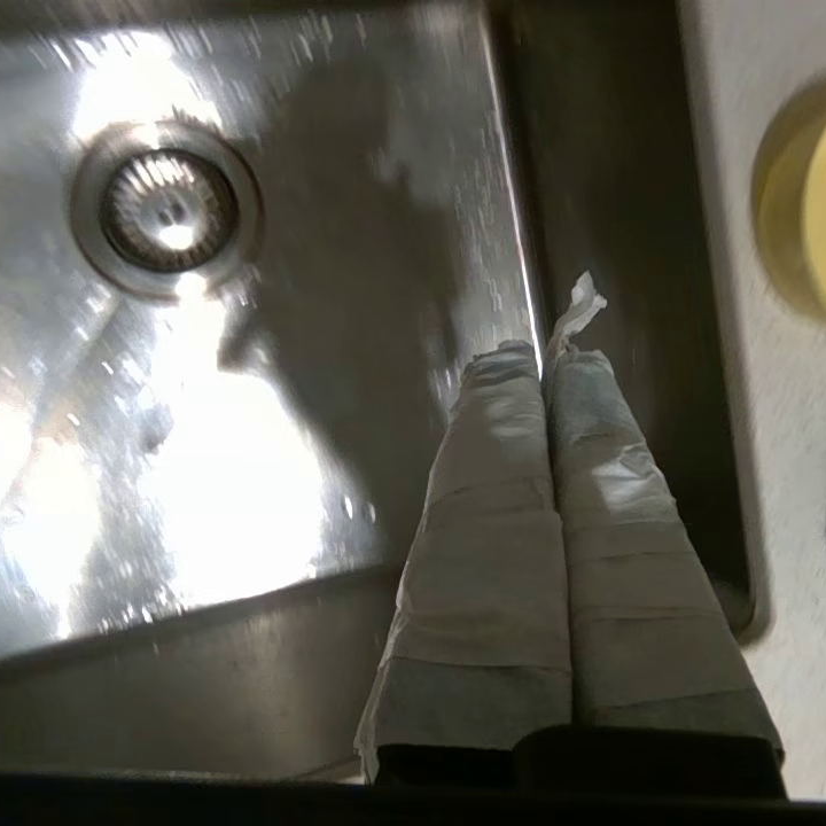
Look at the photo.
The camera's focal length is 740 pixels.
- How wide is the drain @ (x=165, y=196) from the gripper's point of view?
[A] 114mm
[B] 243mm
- A
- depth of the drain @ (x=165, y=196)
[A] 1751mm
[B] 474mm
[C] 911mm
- B
